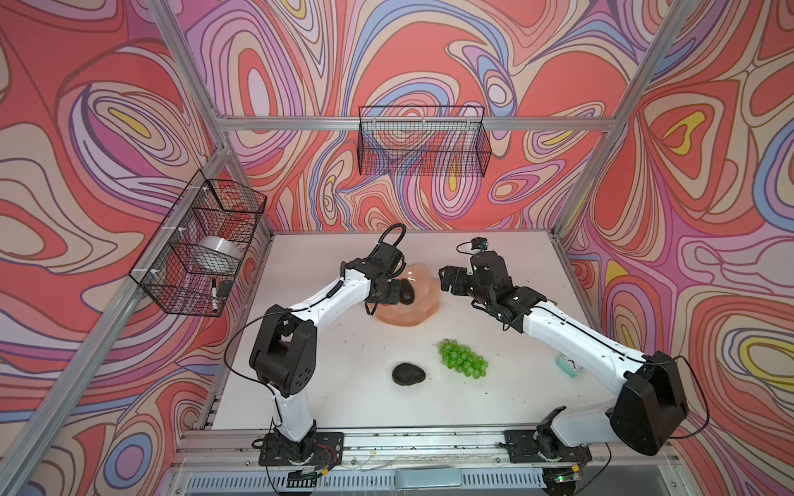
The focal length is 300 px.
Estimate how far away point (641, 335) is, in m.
0.846
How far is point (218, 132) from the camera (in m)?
0.907
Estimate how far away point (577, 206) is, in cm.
116.1
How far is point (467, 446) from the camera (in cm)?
76.3
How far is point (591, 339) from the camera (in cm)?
49.1
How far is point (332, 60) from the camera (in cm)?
81.4
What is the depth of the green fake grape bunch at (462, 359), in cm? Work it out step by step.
Endpoints: (438, 347), (487, 371)
Physical span ~ 14.9 cm
Apparent span = sqrt((487 - 438)**2 + (371 - 347)**2) = 55 px
Distance = focal length * physical span / apparent span = 300 * 14.9 / 55 = 81.3 cm
